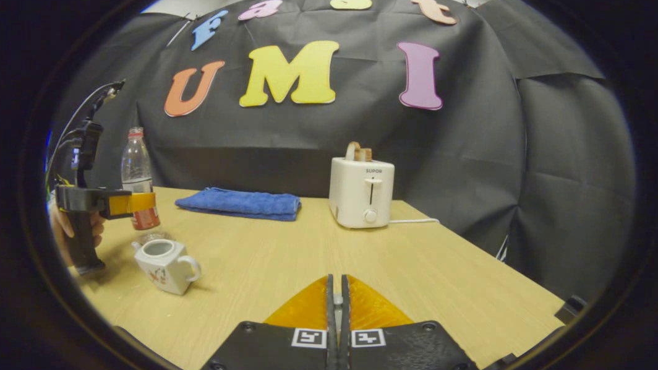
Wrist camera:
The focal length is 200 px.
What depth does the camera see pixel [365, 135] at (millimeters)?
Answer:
Around 622mm
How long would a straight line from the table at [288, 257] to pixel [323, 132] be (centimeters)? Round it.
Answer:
Around 47cm
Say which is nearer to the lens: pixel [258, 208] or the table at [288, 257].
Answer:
The table at [288, 257]
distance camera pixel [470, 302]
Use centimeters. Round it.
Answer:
Around 16cm
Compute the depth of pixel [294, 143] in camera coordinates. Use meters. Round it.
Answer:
Around 0.65m
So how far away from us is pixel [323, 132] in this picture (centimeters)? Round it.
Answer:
Around 63cm
